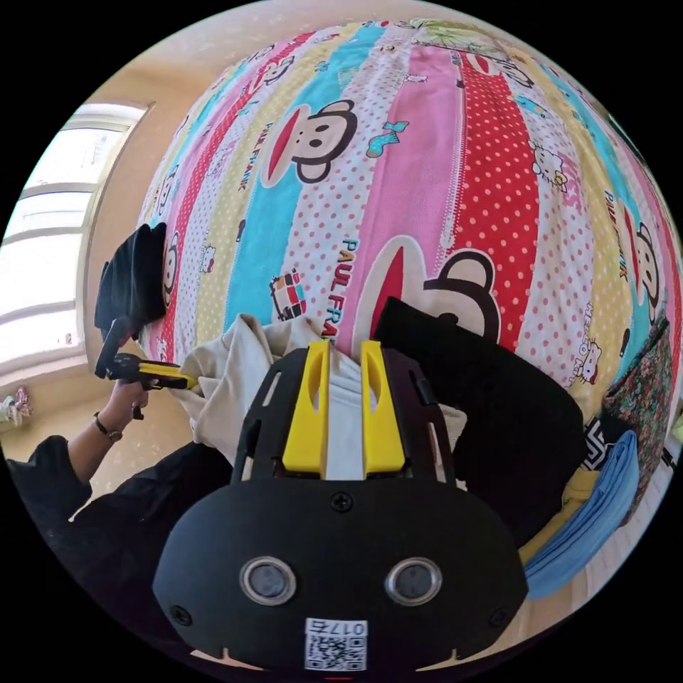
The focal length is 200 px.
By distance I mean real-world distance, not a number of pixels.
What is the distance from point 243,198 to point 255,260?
0.14 metres

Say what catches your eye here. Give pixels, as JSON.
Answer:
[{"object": "black garment", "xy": [499, 398]}, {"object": "blue cloth", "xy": [597, 499]}]

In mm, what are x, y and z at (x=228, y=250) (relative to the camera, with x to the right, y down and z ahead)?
(-209, -179, 316)

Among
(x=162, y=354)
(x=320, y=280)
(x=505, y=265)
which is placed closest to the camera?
(x=505, y=265)

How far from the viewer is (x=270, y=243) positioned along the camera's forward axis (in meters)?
0.28

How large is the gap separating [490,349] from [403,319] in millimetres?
100

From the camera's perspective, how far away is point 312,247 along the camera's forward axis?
260 mm

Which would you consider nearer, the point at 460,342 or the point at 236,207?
the point at 460,342

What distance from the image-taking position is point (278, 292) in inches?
11.32

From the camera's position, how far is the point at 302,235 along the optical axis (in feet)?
0.86

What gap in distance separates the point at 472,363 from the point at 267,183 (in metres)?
0.41

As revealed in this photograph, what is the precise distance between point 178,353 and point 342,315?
0.46 meters

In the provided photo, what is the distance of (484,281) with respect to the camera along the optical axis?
18.4 cm

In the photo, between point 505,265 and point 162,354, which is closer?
point 505,265

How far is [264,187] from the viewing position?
0.27 meters

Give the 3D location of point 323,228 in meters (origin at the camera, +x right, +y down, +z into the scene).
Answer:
(-0.024, -0.165, 0.251)

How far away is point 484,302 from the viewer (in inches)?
7.38

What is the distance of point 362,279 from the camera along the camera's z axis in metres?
0.24
